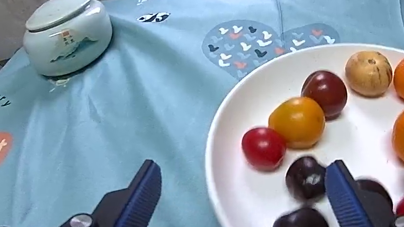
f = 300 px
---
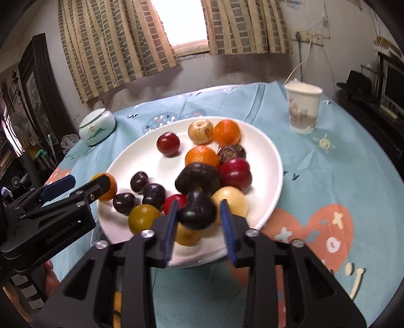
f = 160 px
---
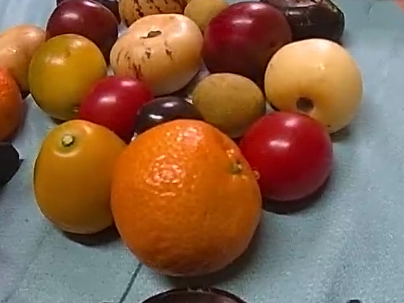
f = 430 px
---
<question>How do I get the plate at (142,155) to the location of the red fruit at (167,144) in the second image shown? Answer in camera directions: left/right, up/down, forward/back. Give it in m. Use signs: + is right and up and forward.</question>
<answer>[0.054, 0.016, -0.028]</answer>
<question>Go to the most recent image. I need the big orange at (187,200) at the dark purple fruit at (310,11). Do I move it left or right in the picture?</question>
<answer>right</answer>
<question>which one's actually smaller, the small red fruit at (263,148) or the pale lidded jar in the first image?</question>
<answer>small red fruit</answer>
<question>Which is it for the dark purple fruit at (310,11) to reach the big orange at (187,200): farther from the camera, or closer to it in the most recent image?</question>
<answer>closer</answer>
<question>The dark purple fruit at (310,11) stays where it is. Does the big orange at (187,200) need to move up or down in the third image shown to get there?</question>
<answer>up</answer>
